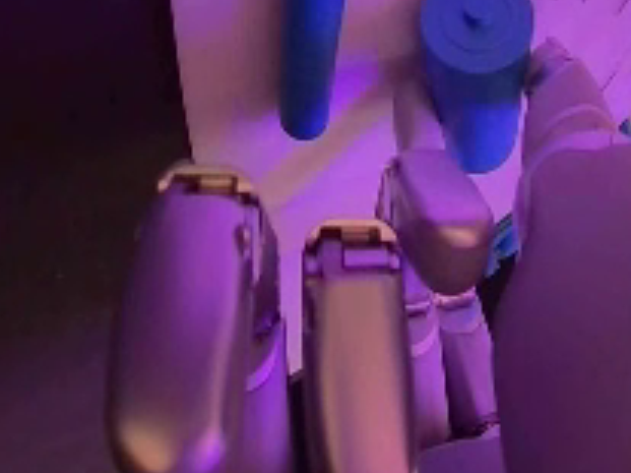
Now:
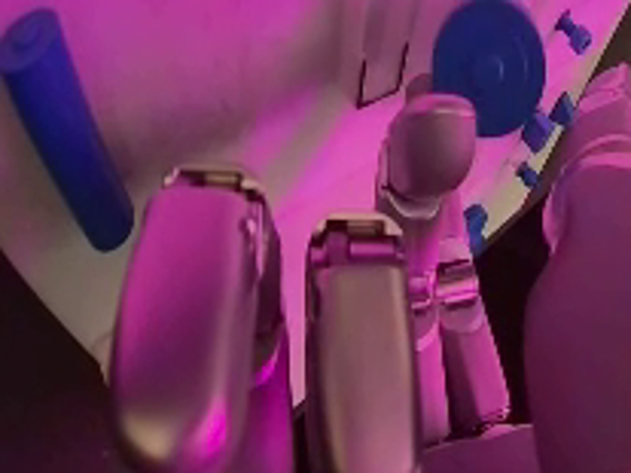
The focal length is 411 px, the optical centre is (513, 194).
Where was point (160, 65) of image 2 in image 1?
out of view
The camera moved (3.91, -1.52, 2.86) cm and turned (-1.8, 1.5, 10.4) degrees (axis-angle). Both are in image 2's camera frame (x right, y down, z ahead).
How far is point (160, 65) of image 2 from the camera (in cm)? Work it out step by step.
Match in image 1: out of view, so can't triangulate
Depth by eye ≈ 7.5 cm
